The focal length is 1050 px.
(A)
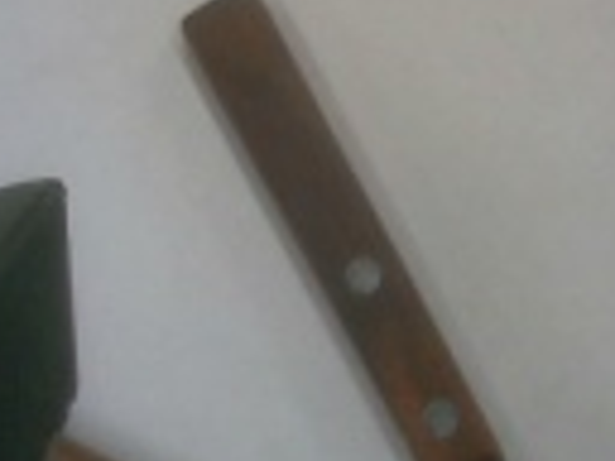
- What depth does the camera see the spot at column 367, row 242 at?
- About 7.2 inches.
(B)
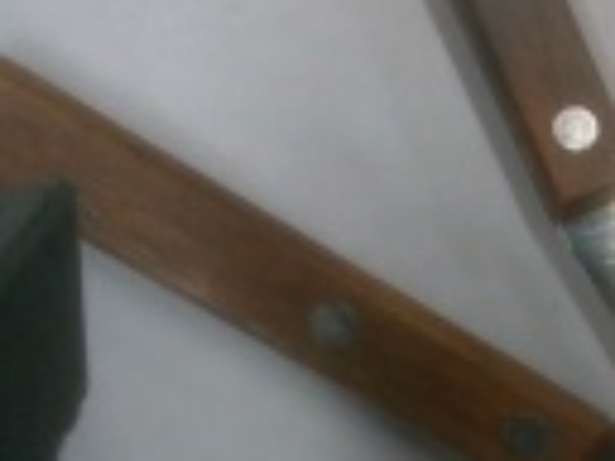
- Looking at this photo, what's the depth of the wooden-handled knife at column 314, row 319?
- About 5.4 inches.
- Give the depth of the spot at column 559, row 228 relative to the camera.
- About 5.6 inches.
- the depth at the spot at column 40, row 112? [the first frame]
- About 8.1 inches.
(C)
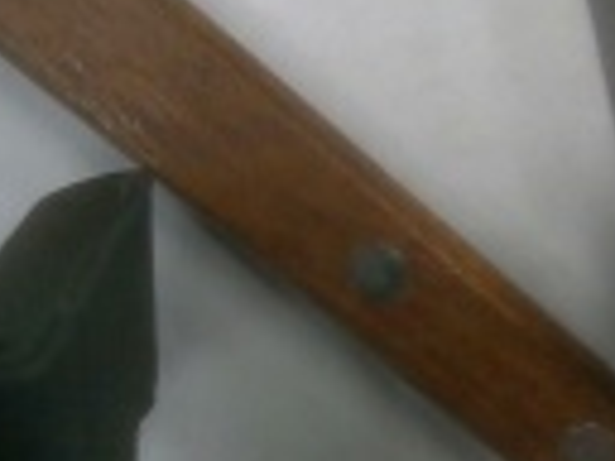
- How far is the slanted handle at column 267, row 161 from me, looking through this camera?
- About 4.1 inches.
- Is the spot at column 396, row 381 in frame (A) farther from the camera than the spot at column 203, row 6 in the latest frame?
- Yes.
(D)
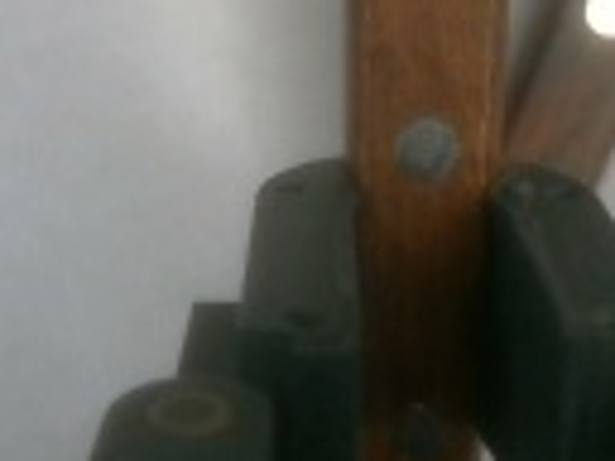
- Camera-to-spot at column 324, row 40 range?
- About 5.1 inches.
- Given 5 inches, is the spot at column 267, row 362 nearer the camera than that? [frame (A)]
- No.
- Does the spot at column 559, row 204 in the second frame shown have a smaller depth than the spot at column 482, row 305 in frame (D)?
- No.
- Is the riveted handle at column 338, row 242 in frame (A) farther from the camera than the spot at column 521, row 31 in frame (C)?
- Yes.
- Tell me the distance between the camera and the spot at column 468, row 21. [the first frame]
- About 7.9 inches.
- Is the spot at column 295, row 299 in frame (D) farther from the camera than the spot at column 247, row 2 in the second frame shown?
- No.
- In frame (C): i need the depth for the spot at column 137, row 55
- About 4.0 inches.
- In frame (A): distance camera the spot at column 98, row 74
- About 8.1 inches.
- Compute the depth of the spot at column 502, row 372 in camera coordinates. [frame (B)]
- About 5.3 inches.
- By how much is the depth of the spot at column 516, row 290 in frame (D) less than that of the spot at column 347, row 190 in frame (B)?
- 2.5 inches.
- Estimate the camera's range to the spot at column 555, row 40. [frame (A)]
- About 7.8 inches.
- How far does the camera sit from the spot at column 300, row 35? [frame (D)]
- About 5.1 inches.
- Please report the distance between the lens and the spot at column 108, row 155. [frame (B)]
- About 5.6 inches.
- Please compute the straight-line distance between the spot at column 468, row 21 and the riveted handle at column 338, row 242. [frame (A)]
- About 2.1 inches.
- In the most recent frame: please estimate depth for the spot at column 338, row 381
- About 2.8 inches.
